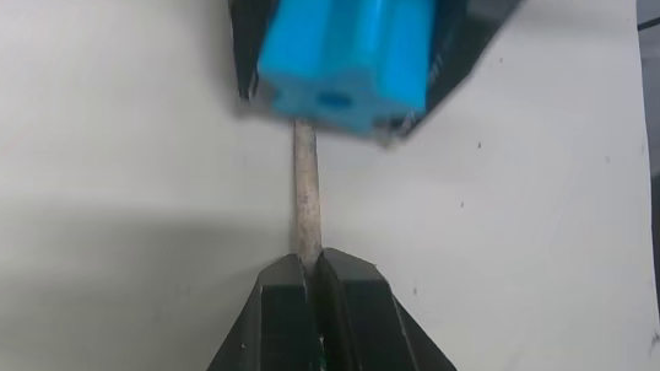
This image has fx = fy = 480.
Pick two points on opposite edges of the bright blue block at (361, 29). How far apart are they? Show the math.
True size: about 3.0 cm
Opposite edges: (272, 21), (431, 36)
Apparent size = sqrt((431 - 272)^2 + (36 - 21)^2) = 160 px
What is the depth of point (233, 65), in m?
0.110
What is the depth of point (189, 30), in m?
0.111
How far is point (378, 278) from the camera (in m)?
0.080
